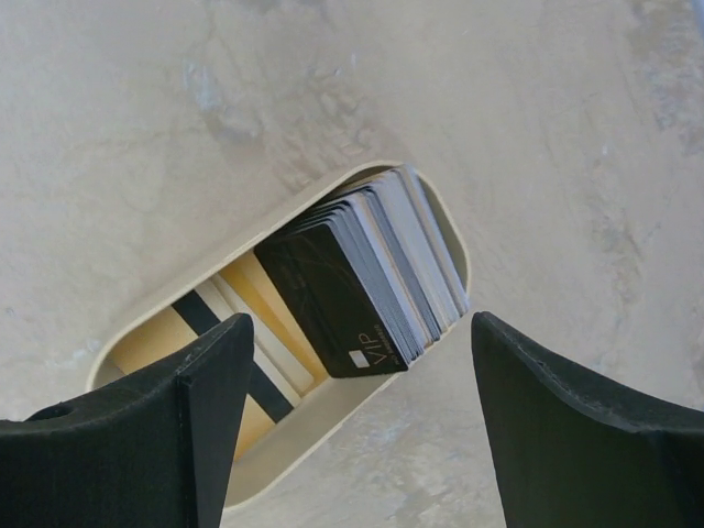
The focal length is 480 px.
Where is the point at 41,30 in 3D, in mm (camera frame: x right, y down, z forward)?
(-130, -98, 204)

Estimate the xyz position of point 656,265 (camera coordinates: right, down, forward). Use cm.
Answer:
(25.3, 0.1, 38.7)

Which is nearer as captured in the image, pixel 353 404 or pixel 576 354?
pixel 353 404

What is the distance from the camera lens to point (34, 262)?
0.696 feet

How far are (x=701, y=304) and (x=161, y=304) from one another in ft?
1.491

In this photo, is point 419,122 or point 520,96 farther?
point 520,96

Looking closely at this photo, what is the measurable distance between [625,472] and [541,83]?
0.309m

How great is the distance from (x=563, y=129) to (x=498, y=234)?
90 millimetres

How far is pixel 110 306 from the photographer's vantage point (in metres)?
0.226

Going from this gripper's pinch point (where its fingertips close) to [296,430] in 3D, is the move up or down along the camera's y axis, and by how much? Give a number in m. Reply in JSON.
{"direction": "down", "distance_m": 0.068}

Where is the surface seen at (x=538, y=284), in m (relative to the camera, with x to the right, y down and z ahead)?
(0.133, 0.015, 0.335)

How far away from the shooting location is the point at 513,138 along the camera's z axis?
0.311m

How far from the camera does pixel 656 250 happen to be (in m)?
0.385

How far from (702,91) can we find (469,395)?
1.052ft

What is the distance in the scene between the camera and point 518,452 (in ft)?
0.334

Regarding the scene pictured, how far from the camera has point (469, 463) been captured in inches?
12.93

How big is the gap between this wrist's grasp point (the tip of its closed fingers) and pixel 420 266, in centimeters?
9.2

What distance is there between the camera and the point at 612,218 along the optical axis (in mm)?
358

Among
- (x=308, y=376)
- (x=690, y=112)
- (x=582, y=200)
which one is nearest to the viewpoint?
(x=308, y=376)

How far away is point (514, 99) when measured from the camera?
0.308 meters

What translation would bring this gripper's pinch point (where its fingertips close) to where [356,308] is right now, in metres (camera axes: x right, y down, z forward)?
(0.000, 0.004, 0.083)

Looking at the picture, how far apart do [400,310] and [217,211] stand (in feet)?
0.340

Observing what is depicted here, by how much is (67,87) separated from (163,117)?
0.129 ft

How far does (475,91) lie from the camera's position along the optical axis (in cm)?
29.5

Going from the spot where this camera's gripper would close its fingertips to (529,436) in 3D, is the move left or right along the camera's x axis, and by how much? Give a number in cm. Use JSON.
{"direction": "right", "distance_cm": 3.3}

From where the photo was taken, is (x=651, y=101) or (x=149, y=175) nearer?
(x=149, y=175)

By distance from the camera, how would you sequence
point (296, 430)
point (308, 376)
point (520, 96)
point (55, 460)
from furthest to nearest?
point (520, 96)
point (308, 376)
point (296, 430)
point (55, 460)
